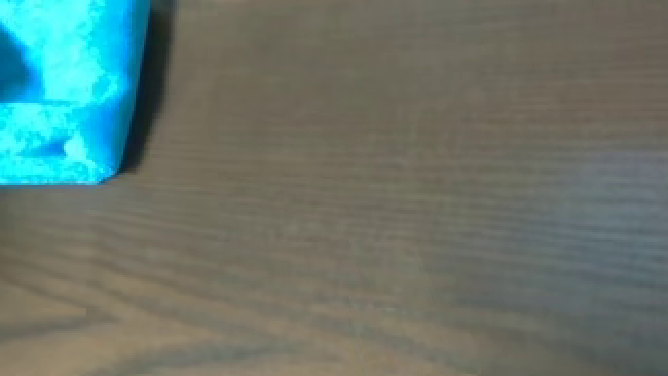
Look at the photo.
- how far apart pixel x=599, y=62 and pixel x=11, y=105
Give it in metres.
- 0.254 meters
- Pixel x=25, y=319 or pixel x=225, y=9: which one is farther away from the camera?
- pixel x=225, y=9
- Say whether pixel x=292, y=130 is located less than 0.51 meters from the camera that shot this. (yes/no)
- yes
